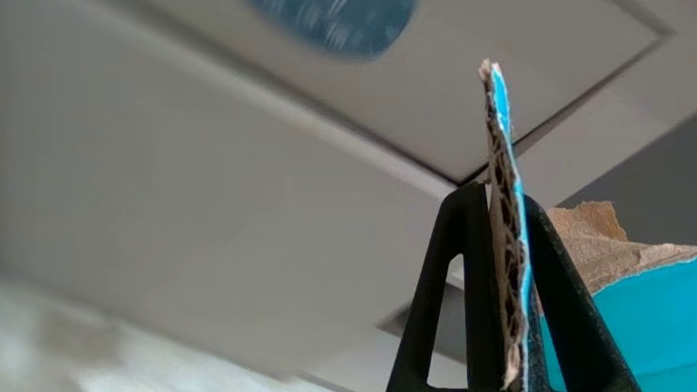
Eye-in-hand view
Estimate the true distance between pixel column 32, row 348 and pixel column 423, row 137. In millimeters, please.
661
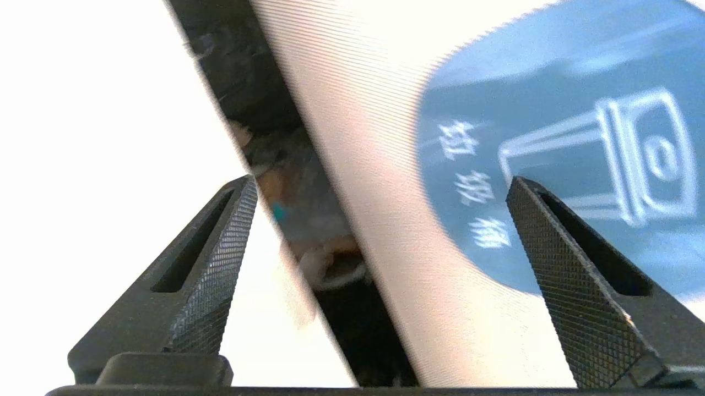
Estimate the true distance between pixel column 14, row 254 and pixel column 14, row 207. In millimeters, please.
39
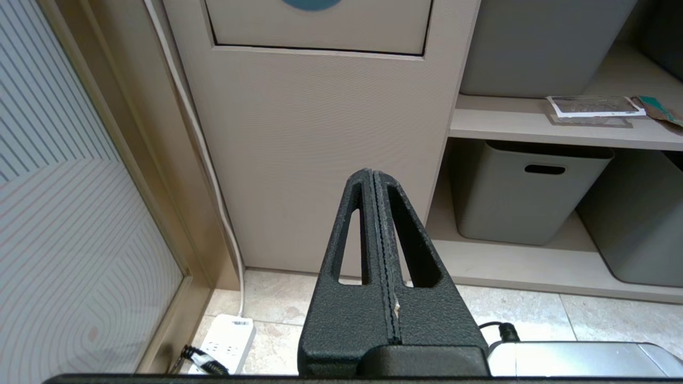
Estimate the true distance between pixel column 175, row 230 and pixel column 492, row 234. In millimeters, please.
747
